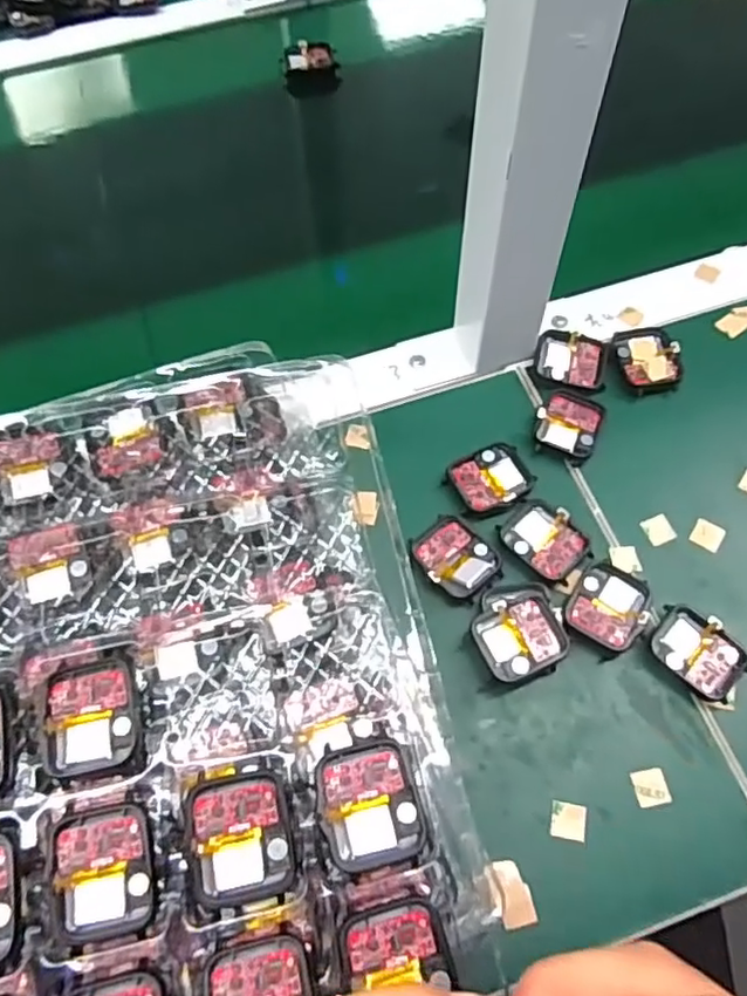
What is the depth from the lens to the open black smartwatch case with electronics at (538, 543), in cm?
38.3
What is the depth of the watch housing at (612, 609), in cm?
36.9
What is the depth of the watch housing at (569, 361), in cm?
43.7
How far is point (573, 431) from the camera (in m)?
0.42
